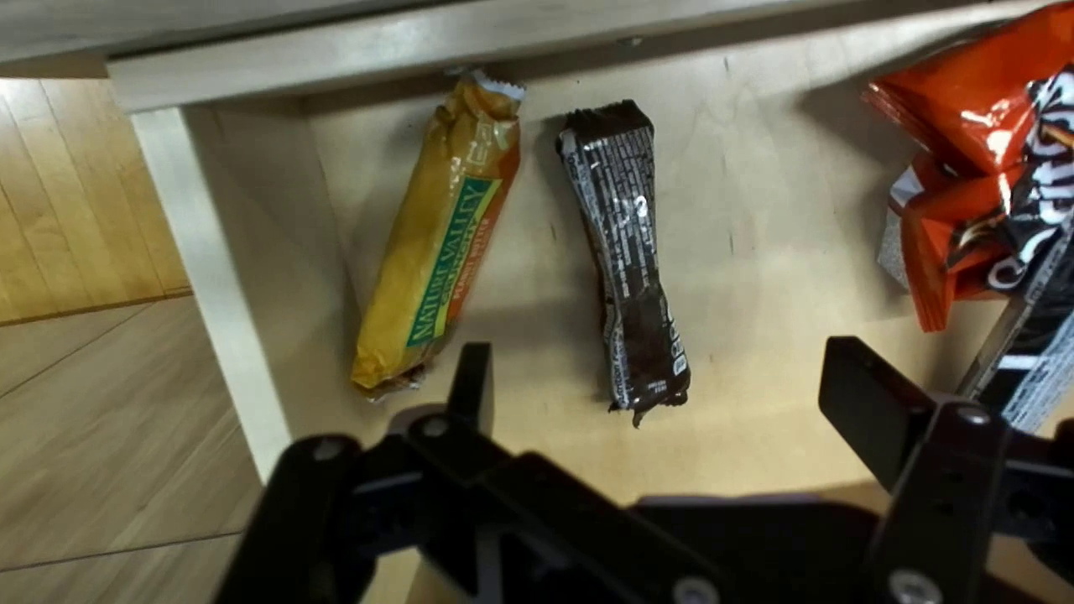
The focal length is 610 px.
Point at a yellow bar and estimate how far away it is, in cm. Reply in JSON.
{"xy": [441, 242], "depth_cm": 21.2}
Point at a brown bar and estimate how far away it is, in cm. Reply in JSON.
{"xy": [630, 268], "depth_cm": 20.0}
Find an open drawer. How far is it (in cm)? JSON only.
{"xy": [268, 251], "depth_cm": 18.3}
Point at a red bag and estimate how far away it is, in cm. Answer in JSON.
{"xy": [977, 105], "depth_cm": 19.4}
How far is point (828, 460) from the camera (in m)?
0.295
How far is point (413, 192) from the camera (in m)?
0.209
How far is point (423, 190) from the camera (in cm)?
20.7
